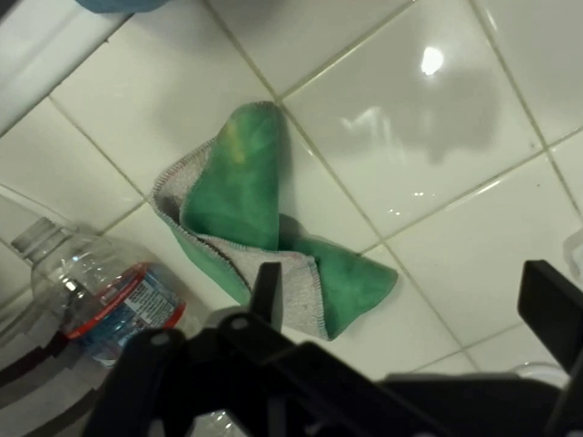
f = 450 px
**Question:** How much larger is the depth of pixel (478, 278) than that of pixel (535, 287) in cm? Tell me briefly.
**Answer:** by 15.0 centimeters

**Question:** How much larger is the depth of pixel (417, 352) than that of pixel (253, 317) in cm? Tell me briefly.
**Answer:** by 21.2 centimeters

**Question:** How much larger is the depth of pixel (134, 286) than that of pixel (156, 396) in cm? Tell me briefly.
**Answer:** by 19.1 centimeters

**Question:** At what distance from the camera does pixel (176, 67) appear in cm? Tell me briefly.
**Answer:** Approximately 25.7 centimeters.

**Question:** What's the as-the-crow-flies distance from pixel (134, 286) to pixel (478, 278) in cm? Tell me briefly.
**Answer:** Best guess: 22.4 centimeters.

